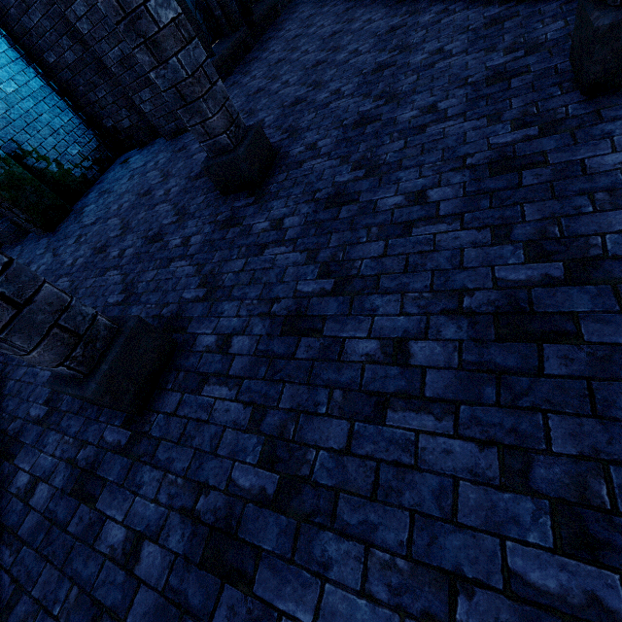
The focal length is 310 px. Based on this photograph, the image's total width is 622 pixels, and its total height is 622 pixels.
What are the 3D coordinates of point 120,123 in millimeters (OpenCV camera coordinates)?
(-5157, -5052, 8398)

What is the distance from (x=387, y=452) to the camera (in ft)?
5.53

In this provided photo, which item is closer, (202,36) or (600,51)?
(600,51)

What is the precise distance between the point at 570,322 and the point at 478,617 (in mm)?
1427

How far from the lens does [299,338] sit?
94.3 inches

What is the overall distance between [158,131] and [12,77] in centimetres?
313

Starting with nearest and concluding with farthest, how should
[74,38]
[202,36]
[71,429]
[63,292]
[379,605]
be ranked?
[379,605]
[63,292]
[71,429]
[74,38]
[202,36]

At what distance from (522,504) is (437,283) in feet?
4.29

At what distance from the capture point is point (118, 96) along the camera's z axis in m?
7.74

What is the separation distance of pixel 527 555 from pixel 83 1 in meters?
9.54

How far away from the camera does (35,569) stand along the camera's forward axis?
2.23 meters

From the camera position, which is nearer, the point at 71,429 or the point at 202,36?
the point at 71,429

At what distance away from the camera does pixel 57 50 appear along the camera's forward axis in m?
7.14

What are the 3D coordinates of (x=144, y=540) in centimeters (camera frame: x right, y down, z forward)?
(-107, 148, 200)

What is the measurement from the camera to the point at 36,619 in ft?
6.58

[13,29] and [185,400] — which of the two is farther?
[13,29]

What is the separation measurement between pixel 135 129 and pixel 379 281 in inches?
366

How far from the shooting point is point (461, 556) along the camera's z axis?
4.38 ft

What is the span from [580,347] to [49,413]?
4.54 m

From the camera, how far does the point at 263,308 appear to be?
9.07 ft

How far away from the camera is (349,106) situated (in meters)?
4.40

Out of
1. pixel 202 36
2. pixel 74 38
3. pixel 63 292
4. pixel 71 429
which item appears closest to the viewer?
pixel 63 292

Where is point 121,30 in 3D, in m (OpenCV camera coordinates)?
(-1.87, -2.78, 3.08)
